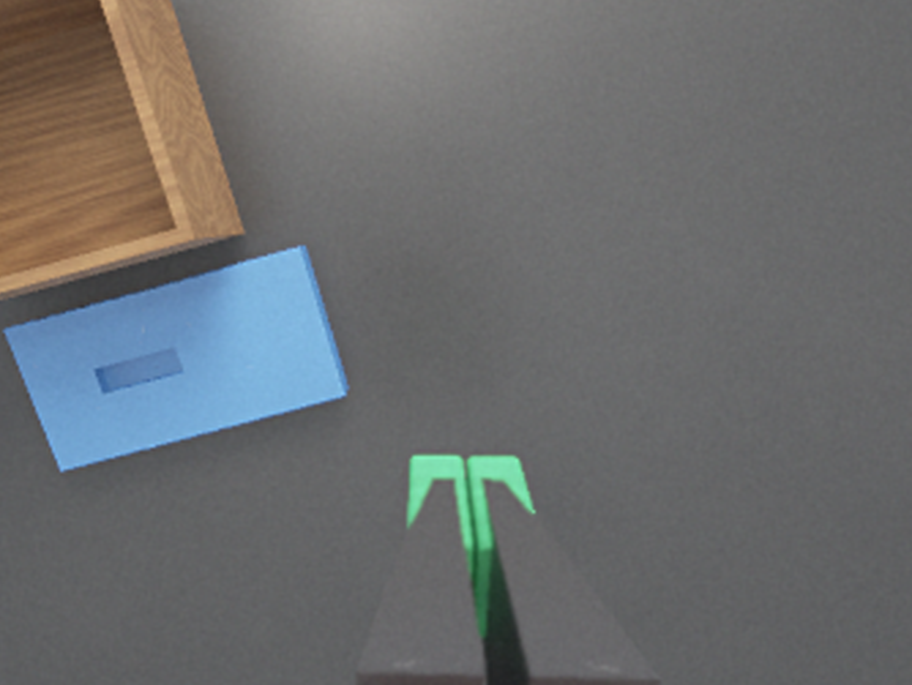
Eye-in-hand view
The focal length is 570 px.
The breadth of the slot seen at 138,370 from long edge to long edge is 0.009 m.
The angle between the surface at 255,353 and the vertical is 90°.
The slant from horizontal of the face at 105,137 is 0°.
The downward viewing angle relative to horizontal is 76°.
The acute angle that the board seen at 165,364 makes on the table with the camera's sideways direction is 14°.
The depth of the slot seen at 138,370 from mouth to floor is 0.005 m.
